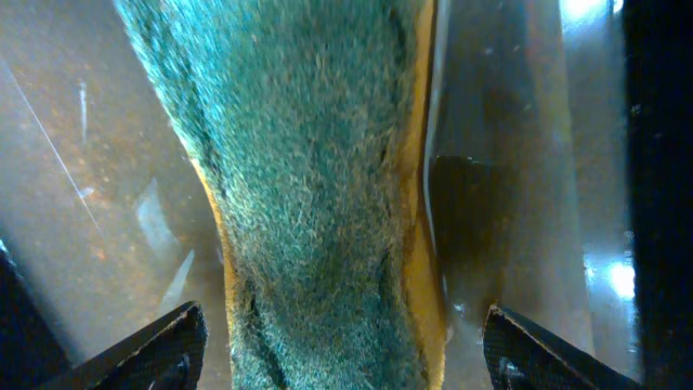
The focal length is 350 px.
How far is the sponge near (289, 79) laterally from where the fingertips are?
Left: 1.1 cm.
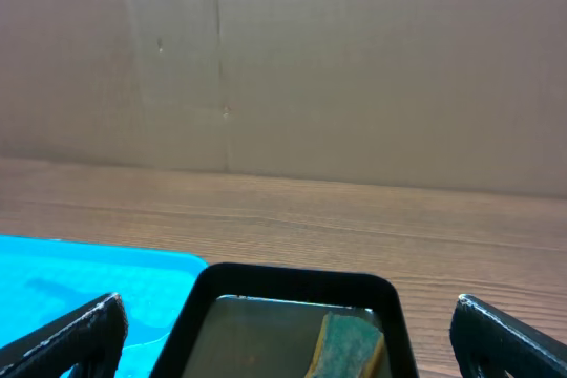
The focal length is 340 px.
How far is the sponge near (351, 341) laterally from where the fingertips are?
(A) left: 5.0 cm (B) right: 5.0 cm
B
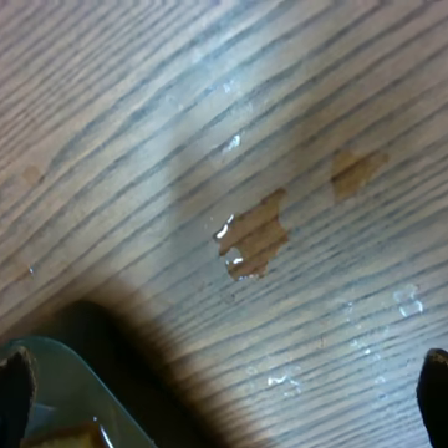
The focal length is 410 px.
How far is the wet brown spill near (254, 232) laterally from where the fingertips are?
Right: 1.3 cm.
